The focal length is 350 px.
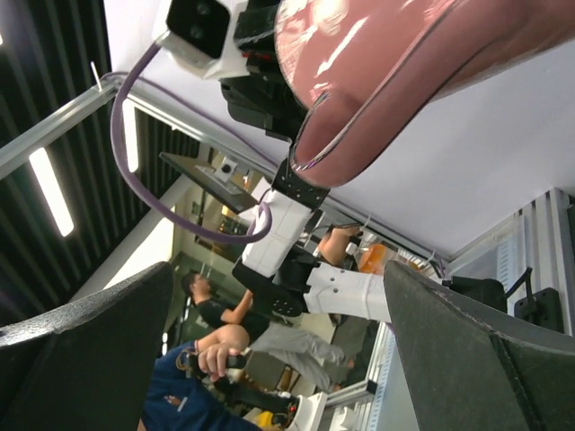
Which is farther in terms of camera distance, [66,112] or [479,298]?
[66,112]

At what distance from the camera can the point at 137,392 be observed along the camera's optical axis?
0.111 metres

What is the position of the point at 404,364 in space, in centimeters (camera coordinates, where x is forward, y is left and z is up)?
(12.4, -4.2, -5.2)

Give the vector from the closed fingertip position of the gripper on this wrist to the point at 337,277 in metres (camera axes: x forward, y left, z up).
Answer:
(0.362, -0.076, -0.065)

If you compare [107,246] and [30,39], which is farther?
[107,246]

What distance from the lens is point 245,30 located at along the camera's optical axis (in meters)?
0.214

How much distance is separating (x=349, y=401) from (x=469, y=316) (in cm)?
94.5

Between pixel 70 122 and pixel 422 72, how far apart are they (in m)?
0.954

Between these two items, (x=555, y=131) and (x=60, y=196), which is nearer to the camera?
(x=555, y=131)

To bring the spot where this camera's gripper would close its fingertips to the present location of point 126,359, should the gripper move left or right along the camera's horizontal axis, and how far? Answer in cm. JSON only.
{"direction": "left", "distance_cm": 4.4}

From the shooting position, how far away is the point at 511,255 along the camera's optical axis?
62.5 centimetres

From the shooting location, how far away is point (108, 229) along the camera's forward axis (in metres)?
3.523

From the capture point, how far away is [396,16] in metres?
0.116

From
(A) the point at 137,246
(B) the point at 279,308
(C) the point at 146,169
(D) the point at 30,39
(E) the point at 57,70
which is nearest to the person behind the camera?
(B) the point at 279,308

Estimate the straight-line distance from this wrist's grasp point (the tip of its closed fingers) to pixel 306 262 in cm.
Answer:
39.7

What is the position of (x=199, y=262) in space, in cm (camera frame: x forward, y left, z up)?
(411.4, 103.3, -51.6)

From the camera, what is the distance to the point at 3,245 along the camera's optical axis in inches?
92.20

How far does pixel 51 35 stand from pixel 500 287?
7.987 feet

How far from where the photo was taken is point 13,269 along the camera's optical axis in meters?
2.542

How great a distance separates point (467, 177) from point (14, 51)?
2.202 metres

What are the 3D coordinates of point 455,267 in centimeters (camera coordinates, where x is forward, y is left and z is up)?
(78.2, -37.7, -10.9)

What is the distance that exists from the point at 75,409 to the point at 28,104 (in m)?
2.468

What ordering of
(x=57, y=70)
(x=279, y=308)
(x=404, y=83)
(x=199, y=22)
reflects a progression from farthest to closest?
1. (x=57, y=70)
2. (x=279, y=308)
3. (x=199, y=22)
4. (x=404, y=83)

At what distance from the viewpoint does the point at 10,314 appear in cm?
272.2

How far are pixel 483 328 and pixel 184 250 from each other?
4282 mm

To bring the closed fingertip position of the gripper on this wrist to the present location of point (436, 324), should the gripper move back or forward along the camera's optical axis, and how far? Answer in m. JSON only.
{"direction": "back", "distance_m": 0.050}

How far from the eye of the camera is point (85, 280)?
11.798 ft
